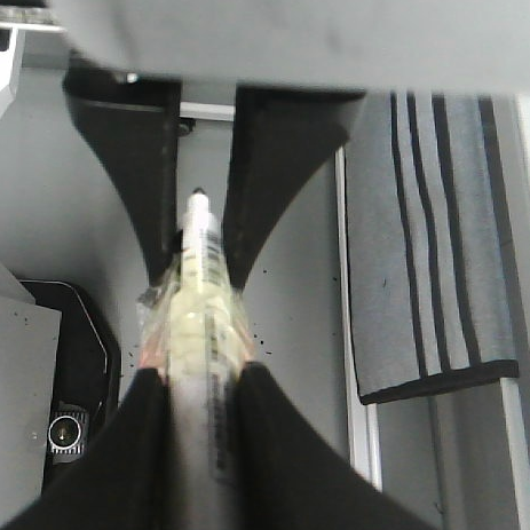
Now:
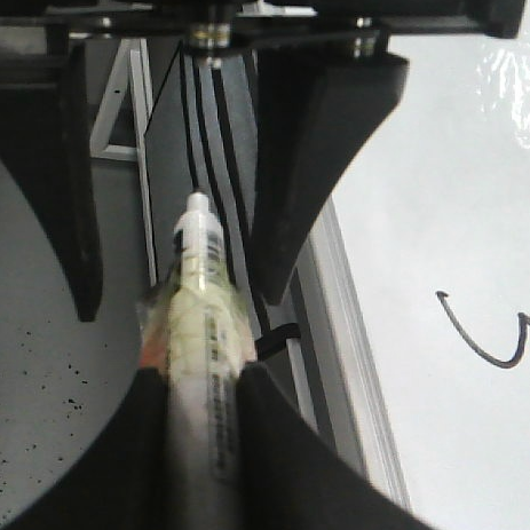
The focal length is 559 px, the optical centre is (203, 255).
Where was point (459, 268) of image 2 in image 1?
out of view
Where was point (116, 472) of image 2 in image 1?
on the gripper
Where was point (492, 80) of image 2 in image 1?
out of view
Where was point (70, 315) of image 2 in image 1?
[256, 284]
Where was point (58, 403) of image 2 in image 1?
hidden
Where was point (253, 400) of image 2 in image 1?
on the gripper
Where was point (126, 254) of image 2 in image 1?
[315, 224]
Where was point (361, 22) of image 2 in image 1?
out of view
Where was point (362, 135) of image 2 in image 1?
moved
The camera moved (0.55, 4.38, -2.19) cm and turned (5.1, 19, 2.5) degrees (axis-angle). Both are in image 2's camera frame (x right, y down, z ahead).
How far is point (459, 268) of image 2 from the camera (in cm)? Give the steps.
Match in image 1: out of view, so can't triangulate
Estimated depth ≈ 29.9 cm
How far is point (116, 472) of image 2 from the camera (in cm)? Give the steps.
Match in image 1: it moves with the camera, so can't triangulate
Estimated depth ≈ 7.6 cm
